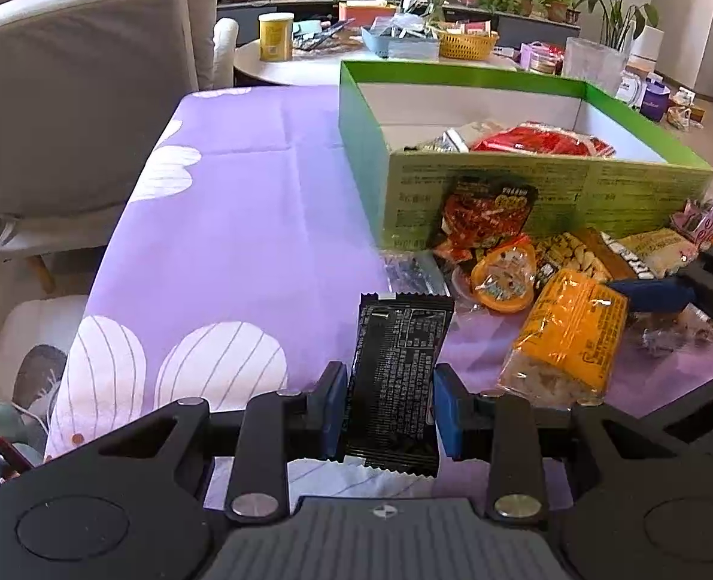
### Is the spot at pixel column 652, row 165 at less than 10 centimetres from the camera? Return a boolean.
false

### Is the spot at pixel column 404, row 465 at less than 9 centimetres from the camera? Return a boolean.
false

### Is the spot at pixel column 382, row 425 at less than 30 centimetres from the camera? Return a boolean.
true

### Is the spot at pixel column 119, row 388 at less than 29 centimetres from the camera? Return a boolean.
true

